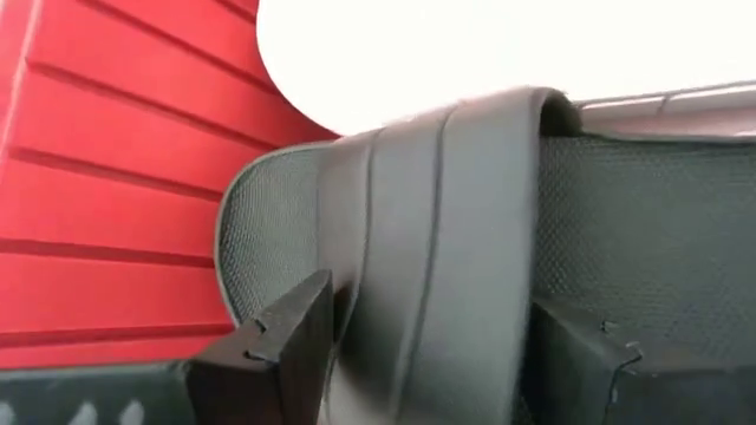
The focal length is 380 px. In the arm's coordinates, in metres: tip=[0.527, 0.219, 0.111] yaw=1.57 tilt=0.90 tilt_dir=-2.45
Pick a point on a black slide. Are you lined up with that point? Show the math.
Black slide: pixel (449, 236)
Where the gripper would land if lowered straight down: (416, 283)
Error right in the picture ≈ 0.019 m
Error up in the picture ≈ 0.008 m
Picture right, in the arm's axes = (cos(yaw), sin(yaw)) = (cos(1.57), sin(1.57)) = (0.001, 1.000)
Picture up, in the arm's axes = (-sin(yaw), cos(yaw)) = (-1.000, 0.001)
Move = error right * picture right + error up * picture up = 0.019 * (0.001, 1.000) + 0.008 * (-1.000, 0.001) = (-0.008, 0.019) m
Target = tip + move = (0.527, 0.219) + (-0.008, 0.019) = (0.519, 0.238) m
Length of the move = sqrt((-0.008)^2 + 0.019^2) = 0.021 m
Lined up (within 0.02 m)? 0.021 >= 0.02, so no
